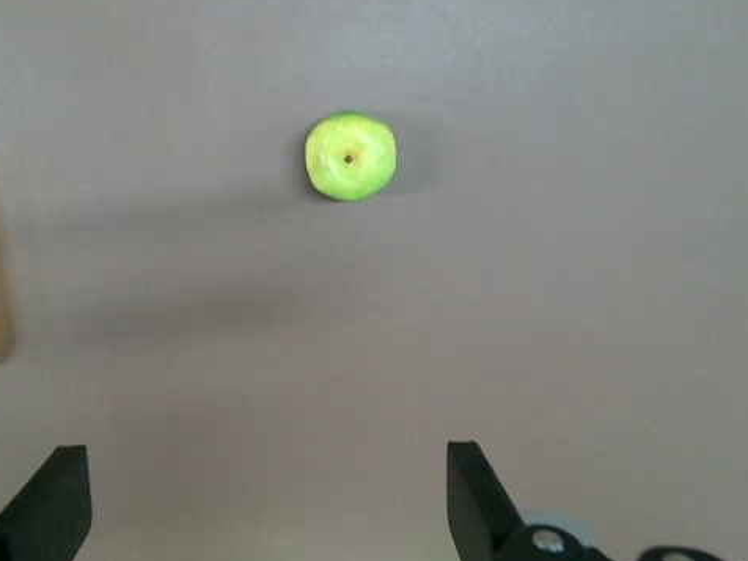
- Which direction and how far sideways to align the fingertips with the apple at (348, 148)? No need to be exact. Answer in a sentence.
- It's 46 millimeters right.
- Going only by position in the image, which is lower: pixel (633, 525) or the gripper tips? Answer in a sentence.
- In the image, pixel (633, 525) appears lower than the gripper tips.
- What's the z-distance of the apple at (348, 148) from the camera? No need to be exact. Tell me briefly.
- Roughly 488 millimeters.
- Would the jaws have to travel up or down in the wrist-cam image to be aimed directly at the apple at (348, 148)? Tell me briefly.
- Needs to go up.
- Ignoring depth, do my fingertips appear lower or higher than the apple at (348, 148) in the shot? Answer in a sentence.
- In the shot, the fingertips appear lower than the apple at (348, 148).
